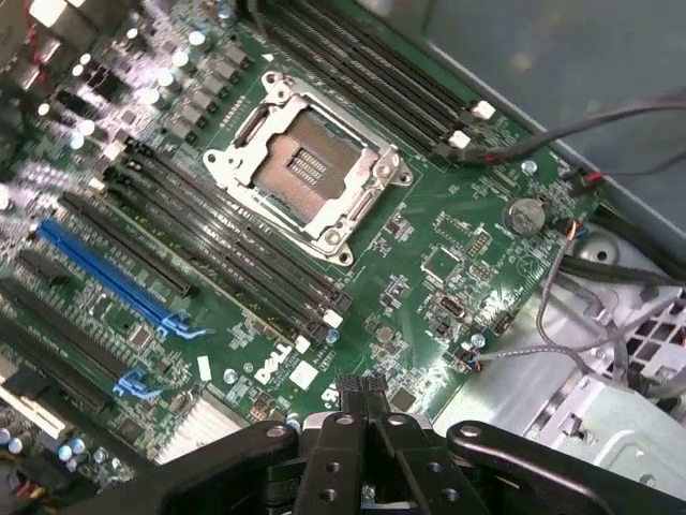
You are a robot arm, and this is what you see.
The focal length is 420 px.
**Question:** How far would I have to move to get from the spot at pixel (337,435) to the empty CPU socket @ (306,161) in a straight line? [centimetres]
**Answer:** 17.0 cm.

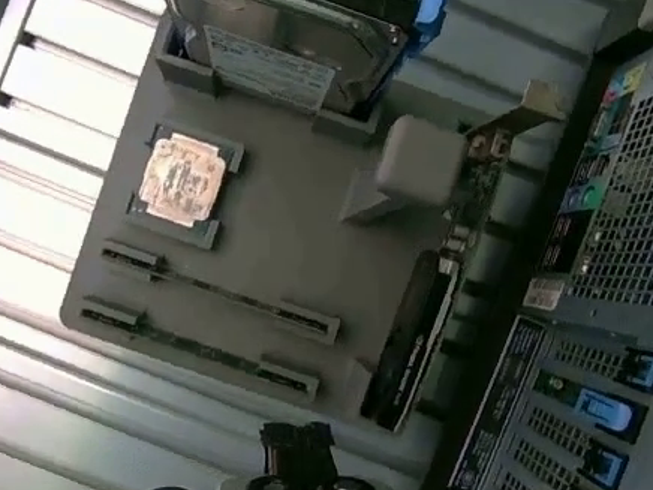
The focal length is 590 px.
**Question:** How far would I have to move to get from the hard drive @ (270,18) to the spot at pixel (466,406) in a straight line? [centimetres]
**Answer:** 25.0 cm.

